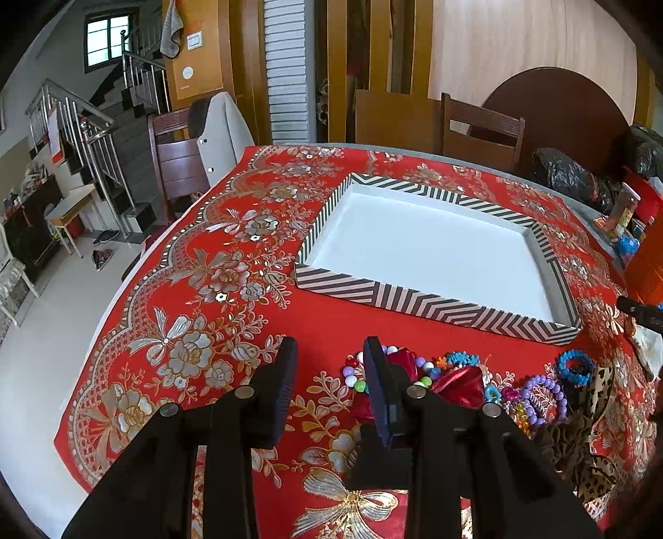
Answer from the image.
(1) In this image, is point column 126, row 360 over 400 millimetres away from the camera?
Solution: No.
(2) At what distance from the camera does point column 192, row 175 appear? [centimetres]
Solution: Approximately 87.1 centimetres.
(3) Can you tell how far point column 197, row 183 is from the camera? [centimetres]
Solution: Approximately 89.8 centimetres.
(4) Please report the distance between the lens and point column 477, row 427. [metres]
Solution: Approximately 0.060 metres.
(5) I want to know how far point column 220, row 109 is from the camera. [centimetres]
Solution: Approximately 70.6 centimetres.
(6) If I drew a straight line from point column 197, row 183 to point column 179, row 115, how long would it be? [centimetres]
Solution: Approximately 31.5 centimetres.
